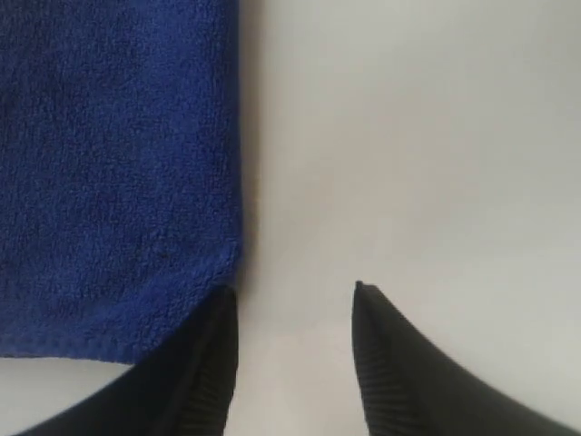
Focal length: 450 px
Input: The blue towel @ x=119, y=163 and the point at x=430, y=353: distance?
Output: roughly 4.9 inches
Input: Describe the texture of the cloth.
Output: The cloth has a fuzzy, slightly nubby texture like terry fabric.
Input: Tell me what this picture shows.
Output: A dark two-fingered gripper is held above a pale surface with a dark blue cloth lying on the left side.
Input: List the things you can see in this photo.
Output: A blue cloth, a pale flat surface and two dark gripper fingers are in view.
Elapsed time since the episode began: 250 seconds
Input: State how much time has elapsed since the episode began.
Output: 250 seconds have elapsed since the episode began.
